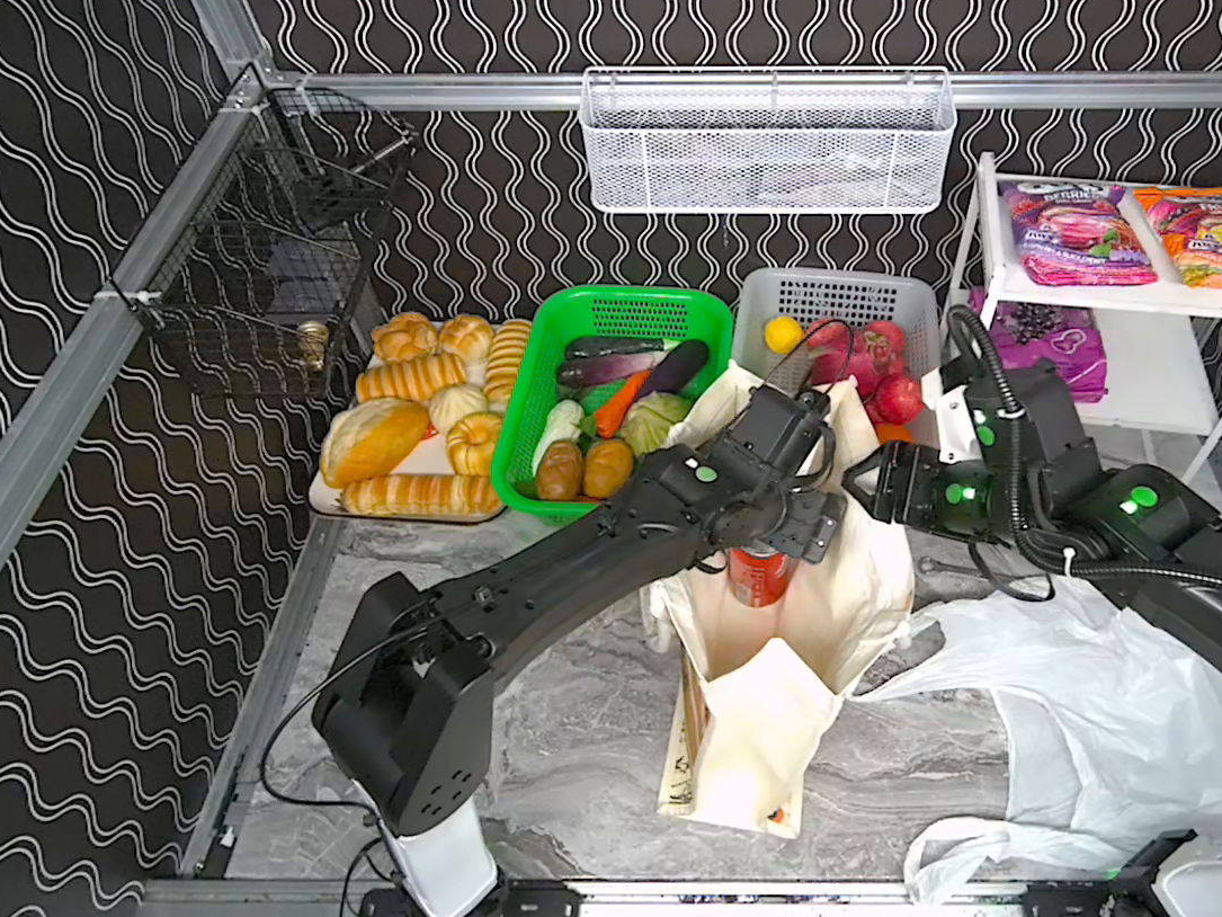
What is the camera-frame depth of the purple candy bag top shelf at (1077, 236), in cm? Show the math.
Edges: (1014, 236), (1140, 236)
Real size ≈ 12.0 cm
Apparent size = 1140 - 1014 = 126 px
Focal length ≈ 840 px
Distance = focal length * real size / apparent size = 840 * 12.0 / 126 = 80.0 cm
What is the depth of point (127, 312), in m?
0.709
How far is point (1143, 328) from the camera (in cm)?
102.3
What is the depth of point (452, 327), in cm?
119.1
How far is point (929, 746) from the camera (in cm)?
87.1
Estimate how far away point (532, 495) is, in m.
0.980
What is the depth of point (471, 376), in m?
1.177
